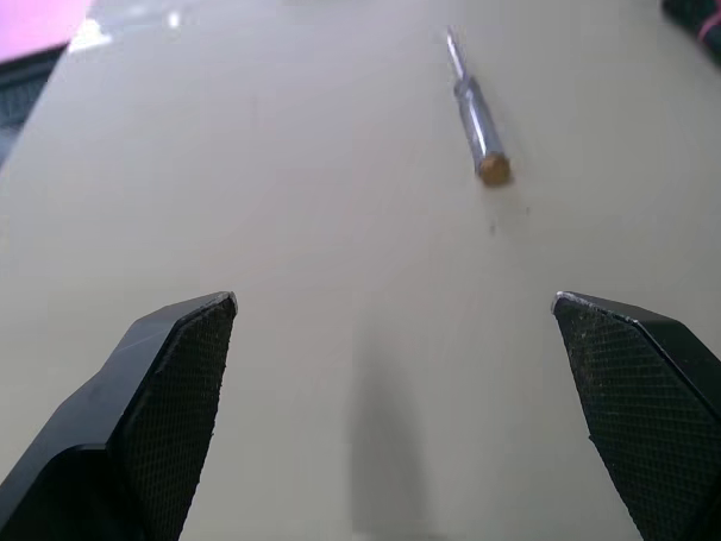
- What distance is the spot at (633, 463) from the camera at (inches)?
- 2.9 in.
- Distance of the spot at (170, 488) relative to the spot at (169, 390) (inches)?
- 0.6 in.
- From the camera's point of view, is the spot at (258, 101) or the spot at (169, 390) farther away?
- The spot at (258, 101).
